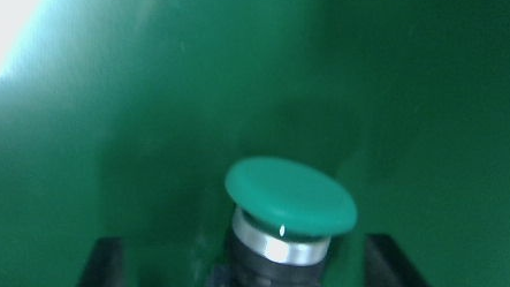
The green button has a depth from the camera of 15.0 centimetres.
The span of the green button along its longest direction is 3.8 centimetres.
